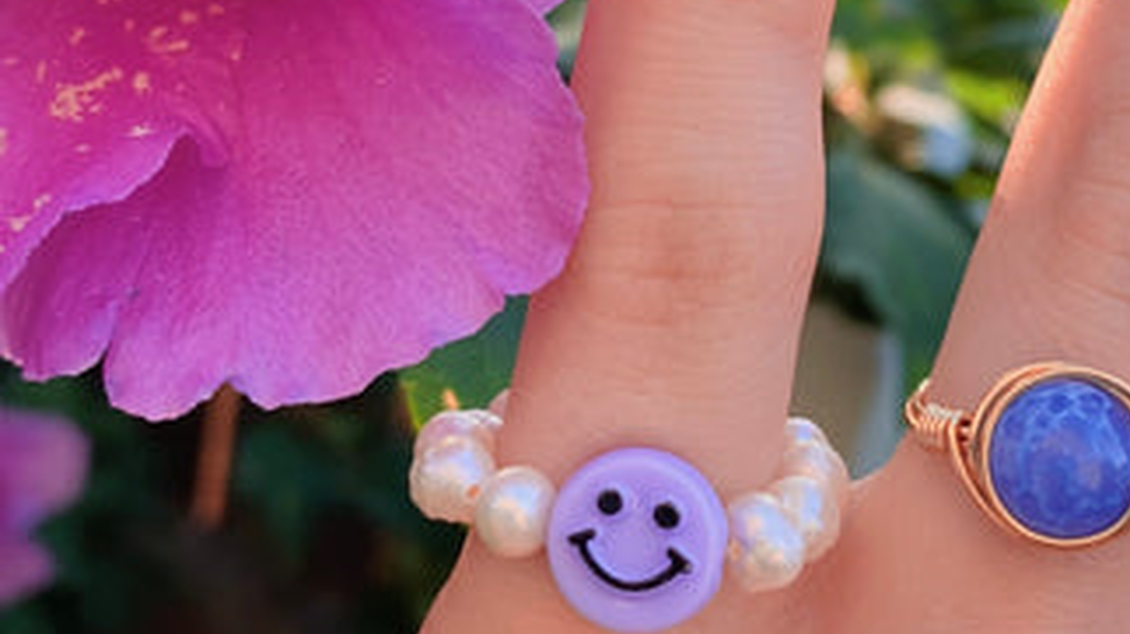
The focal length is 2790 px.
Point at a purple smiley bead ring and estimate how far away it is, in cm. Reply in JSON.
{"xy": [634, 516], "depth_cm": 15.3}
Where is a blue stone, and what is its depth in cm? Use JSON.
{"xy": [1065, 457], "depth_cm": 16.0}
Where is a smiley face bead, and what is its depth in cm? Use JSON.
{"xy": [638, 541], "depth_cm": 15.3}
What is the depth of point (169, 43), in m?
0.148
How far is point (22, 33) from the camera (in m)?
0.148
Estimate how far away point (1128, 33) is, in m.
0.170
